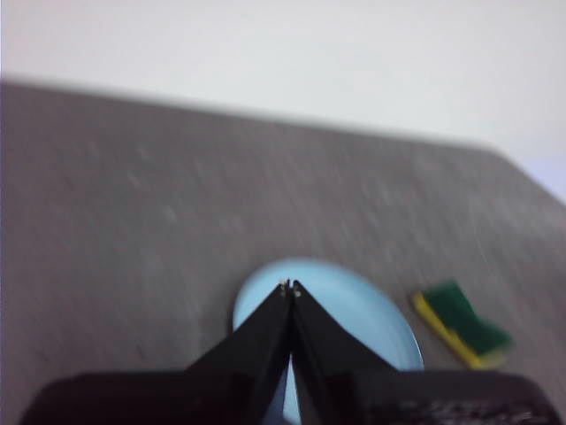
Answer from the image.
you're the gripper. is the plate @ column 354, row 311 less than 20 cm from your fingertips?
No
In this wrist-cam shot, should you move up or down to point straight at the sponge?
down
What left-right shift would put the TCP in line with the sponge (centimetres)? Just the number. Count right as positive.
20.7
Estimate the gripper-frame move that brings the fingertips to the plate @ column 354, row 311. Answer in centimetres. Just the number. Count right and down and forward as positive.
7.4, 19.6, 27.9
